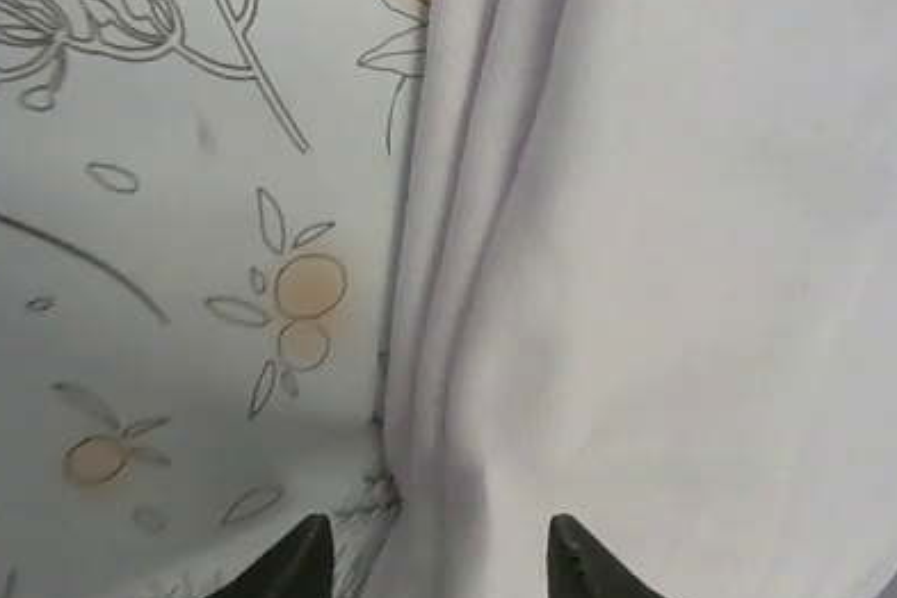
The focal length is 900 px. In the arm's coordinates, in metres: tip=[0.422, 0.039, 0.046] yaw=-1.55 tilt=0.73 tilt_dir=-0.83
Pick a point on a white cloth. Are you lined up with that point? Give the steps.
White cloth: pixel (827, 147)
Where the gripper would land if lowered straight down: (365, 480)
Error right in the image ≈ 0.095 m
Error up in the image ≈ 0.056 m
Image right, in the arm's axes = (cos(yaw), sin(yaw)) = (cos(-1.55), sin(-1.55)) = (0.021, -1.000)
Image up, in the arm's axes = (-sin(yaw), cos(yaw)) = (1.000, 0.021)
Move = error right × image right + error up × image up = 0.095 × (0.021, -1.000) + 0.056 × (1.000, 0.021) = (0.058, -0.094) m
Target = tip + move = (0.422, 0.039) + (0.058, -0.094) = (0.480, -0.055) m
Distance to move = √(0.058² + (-0.094)²) = 0.110 m
Lined up (within 0.02 m)? 0.110 ≥ 0.02, so no
